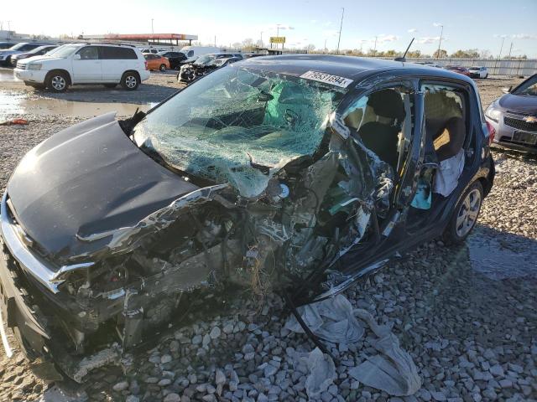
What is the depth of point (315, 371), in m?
2.393
